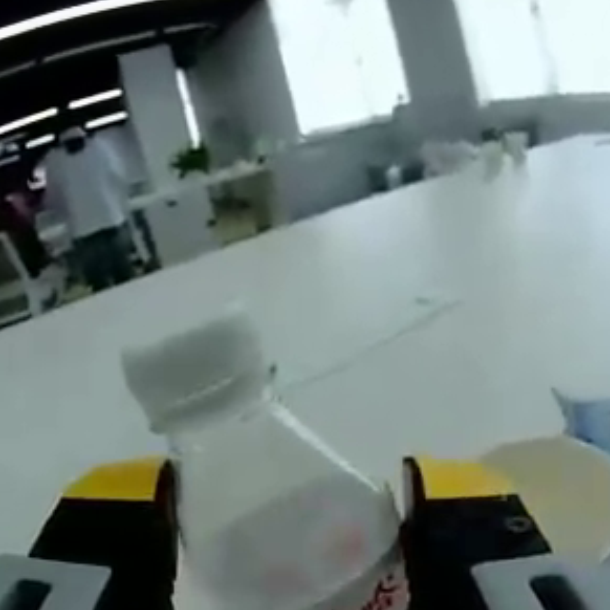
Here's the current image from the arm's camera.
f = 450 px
What is the maximum extent of the round white lid at (x=204, y=367) in millimetres? Roughly is fine. Answer in a sentence. Measured along its longest side, the round white lid at (x=204, y=367) is about 31 millimeters.
How far off is the bottle at (x=288, y=531) from whoever took this picture in millimetres? Roughly is fine. Answer in a sentence. The bottle at (x=288, y=531) appears at a camera distance of 85 millimeters.
For my lab report, what is the width of the round white lid at (x=204, y=367) in millimetres? Roughly is fine. Answer in a sentence. From the image, the width of the round white lid at (x=204, y=367) is estimated at 18 millimeters.
